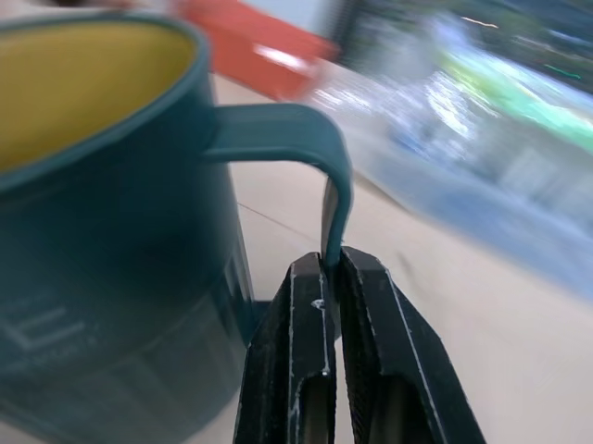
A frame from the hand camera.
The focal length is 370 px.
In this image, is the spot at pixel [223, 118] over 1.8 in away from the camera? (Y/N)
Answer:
Y
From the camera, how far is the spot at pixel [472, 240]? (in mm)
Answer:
304 mm
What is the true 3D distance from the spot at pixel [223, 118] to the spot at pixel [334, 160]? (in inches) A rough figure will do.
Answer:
1 in
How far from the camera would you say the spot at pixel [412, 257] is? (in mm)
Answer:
276 mm
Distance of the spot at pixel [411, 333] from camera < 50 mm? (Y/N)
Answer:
N
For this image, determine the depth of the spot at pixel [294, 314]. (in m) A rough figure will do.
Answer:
0.07 m
